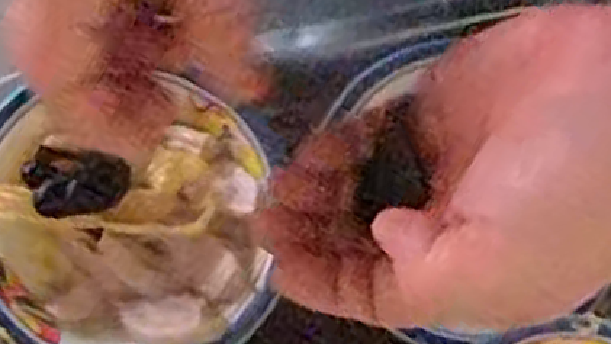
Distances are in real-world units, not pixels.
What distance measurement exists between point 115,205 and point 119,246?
0.056 feet

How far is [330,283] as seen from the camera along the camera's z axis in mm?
376

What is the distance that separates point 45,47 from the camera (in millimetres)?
331

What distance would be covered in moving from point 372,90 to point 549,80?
0.136 metres

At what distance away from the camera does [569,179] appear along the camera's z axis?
31.0 centimetres

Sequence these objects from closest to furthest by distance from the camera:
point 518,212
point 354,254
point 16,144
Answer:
point 518,212 → point 354,254 → point 16,144

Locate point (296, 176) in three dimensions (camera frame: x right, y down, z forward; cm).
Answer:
(-0.3, 0.2, 39.0)

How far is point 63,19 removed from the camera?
0.329m

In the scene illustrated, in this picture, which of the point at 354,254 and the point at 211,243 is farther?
the point at 211,243

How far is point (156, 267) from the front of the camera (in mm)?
426

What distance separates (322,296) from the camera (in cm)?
37.8

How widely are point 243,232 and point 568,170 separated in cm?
16.3

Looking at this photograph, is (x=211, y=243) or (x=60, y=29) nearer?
(x=60, y=29)

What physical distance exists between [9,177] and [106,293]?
59 mm

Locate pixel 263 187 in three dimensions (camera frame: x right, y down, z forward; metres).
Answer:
(-0.017, 0.006, 0.428)

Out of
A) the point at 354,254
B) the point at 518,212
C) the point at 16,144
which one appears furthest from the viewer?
the point at 16,144

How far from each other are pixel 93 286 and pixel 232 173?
7.1 cm

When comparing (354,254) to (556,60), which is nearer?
(556,60)

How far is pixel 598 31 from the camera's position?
0.321 m

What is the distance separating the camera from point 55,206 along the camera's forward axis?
1.330ft

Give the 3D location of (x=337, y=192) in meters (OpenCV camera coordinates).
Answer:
(0.011, 0.007, 0.387)

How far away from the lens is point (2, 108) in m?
0.420

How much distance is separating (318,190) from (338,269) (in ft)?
0.097
